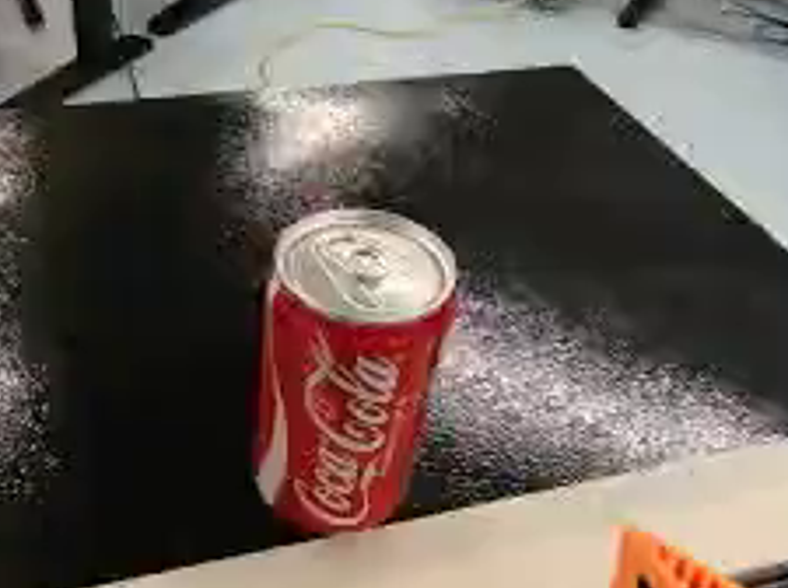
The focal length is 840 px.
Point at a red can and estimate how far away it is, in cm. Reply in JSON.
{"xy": [358, 327], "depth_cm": 24.1}
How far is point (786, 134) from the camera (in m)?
2.339
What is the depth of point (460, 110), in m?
0.542
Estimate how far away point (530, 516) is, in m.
0.312
